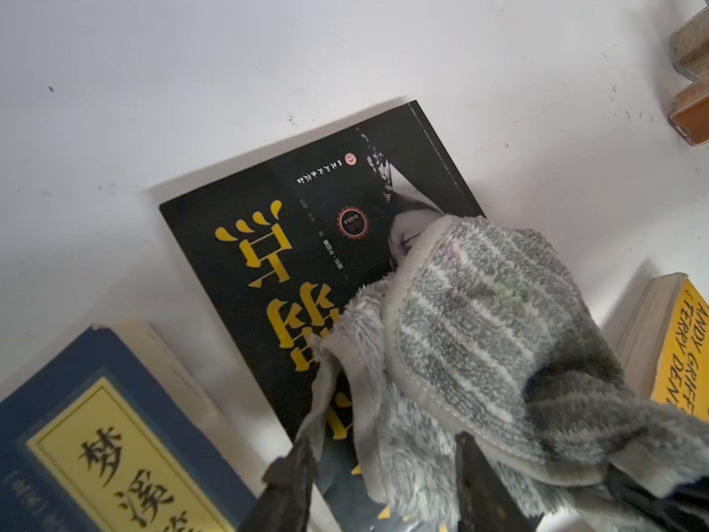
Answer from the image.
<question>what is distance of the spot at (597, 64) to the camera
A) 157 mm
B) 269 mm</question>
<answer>B)</answer>
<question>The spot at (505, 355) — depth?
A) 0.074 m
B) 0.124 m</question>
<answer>B)</answer>
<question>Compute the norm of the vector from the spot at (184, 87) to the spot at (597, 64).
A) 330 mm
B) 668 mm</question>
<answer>A)</answer>
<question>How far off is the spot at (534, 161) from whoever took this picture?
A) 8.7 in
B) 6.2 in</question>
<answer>A)</answer>
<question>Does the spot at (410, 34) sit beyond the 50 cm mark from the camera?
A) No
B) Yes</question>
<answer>A)</answer>
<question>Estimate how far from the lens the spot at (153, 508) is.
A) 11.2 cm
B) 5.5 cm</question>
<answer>A)</answer>
